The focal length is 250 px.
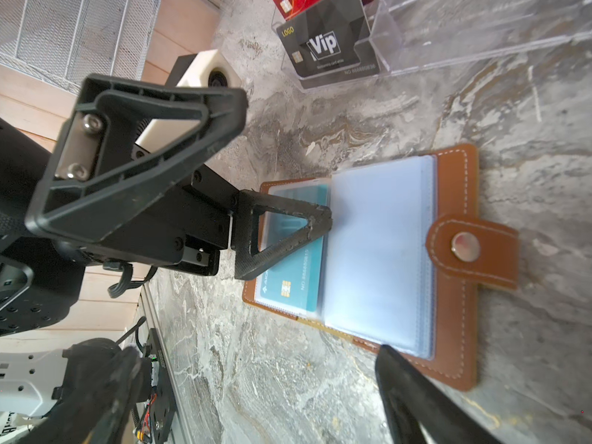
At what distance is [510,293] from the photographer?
0.118 metres

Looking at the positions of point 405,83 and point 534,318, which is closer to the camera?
point 534,318

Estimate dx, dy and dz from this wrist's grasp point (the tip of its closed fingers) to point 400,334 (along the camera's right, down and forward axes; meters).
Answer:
(0.068, 0.004, 0.043)

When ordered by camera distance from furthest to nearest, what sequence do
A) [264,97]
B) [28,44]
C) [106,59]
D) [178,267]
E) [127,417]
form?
[106,59]
[28,44]
[264,97]
[178,267]
[127,417]

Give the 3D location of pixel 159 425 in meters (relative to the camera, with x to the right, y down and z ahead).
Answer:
(-0.192, 0.268, 0.326)

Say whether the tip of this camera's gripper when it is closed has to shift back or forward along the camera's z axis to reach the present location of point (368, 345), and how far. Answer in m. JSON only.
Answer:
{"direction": "forward", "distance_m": 0.056}

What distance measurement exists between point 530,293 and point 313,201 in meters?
0.118

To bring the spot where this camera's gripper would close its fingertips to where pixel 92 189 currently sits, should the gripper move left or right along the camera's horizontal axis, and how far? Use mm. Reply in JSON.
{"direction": "left", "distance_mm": 55}

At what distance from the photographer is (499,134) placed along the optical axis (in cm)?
13.1

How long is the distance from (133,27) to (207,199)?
0.525 metres

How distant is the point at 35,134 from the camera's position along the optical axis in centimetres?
45.2

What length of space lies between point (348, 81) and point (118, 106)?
17.5 cm

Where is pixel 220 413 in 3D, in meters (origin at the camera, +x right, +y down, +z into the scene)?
(-0.079, 0.184, 0.248)

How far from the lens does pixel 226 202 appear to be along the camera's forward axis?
182 mm

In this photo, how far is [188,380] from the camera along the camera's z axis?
31.7 cm

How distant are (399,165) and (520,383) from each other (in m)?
0.101

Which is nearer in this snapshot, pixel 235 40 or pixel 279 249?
pixel 279 249

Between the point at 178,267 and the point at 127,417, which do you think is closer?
the point at 127,417

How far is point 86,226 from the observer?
0.081 m

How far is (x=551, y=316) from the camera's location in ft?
0.358

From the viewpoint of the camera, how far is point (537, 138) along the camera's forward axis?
12.2cm

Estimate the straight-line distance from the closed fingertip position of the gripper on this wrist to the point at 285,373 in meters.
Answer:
0.120

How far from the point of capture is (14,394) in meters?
0.244

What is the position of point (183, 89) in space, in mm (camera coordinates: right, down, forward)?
(-41, -45, 84)

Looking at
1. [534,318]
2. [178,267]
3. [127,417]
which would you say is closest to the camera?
[127,417]

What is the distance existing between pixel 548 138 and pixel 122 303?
0.812 meters

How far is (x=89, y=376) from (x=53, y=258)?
0.248 m
